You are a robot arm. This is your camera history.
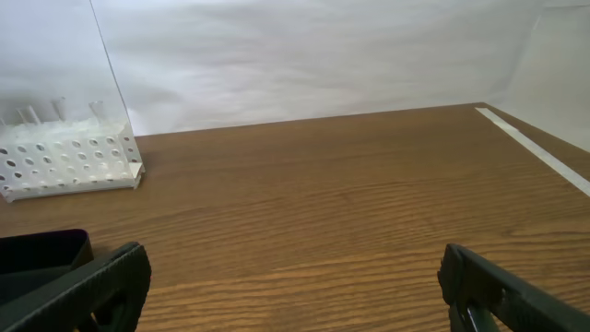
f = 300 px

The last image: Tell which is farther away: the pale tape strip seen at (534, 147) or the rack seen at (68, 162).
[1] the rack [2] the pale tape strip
[2]
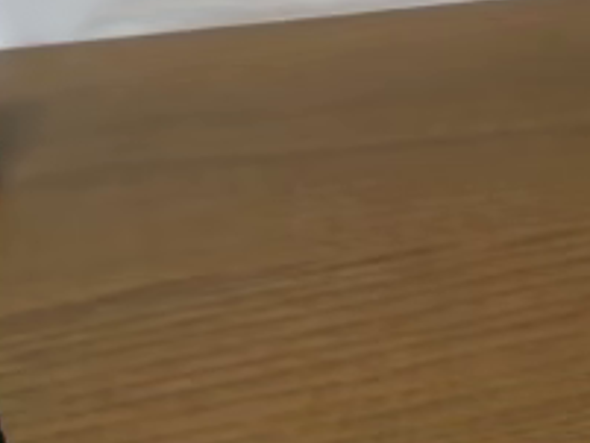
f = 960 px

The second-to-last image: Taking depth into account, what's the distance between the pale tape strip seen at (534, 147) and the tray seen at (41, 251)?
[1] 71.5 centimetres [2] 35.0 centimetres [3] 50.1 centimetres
[1]
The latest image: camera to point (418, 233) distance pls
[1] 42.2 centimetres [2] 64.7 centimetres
[1]
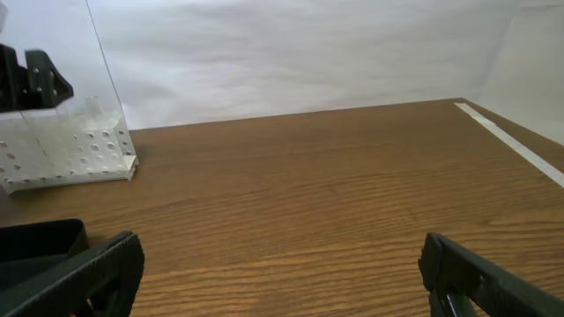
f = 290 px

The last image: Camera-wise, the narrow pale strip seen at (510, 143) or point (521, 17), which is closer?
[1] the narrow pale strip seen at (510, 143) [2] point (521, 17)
[1]
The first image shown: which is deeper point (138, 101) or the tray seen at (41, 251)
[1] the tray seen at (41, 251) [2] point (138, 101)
[2]
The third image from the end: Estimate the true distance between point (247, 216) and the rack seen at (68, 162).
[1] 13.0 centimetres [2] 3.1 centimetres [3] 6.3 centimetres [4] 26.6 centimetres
[4]
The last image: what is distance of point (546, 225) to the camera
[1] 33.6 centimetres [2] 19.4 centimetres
[1]
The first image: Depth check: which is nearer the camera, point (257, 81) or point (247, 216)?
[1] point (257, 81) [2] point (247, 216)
[2]
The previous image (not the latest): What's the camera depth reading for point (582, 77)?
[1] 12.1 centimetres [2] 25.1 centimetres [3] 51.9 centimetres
[3]
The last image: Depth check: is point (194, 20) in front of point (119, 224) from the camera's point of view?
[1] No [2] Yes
[1]
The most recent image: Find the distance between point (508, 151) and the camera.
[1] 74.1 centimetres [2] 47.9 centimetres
[2]
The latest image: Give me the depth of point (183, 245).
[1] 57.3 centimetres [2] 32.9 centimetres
[2]
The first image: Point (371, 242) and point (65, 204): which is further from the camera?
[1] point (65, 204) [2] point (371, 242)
[1]
